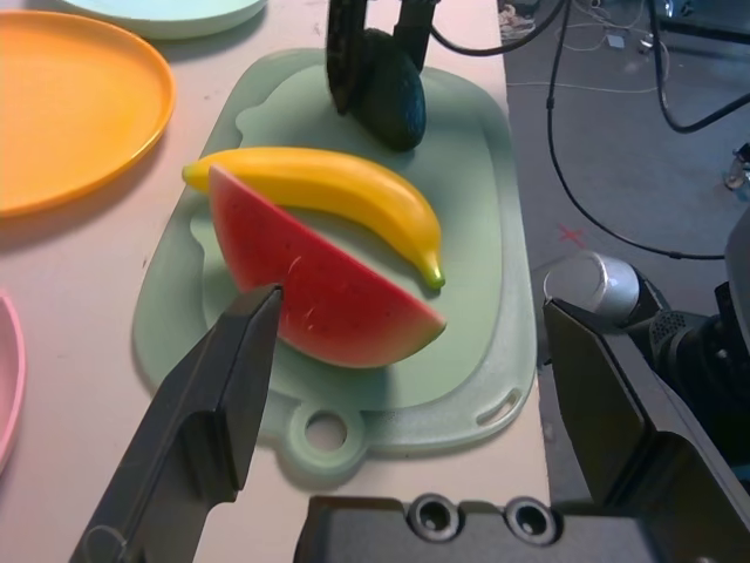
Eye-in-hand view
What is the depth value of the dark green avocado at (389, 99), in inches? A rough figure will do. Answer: 12
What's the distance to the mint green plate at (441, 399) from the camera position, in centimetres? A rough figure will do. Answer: 21
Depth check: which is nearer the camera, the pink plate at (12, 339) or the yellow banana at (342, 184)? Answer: pink plate
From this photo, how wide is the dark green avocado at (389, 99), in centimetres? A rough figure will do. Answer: 5
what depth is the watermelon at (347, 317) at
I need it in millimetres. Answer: 181
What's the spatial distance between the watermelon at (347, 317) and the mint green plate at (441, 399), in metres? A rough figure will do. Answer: 0.07
